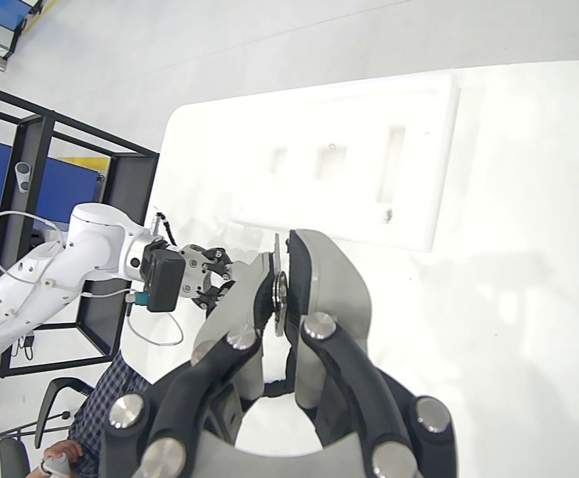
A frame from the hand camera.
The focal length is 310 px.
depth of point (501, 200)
32.4 cm from the camera.
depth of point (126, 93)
200.4 cm from the camera.
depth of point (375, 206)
37.4 cm from the camera.
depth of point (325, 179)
42.1 cm from the camera.
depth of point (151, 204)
68.3 cm from the camera.
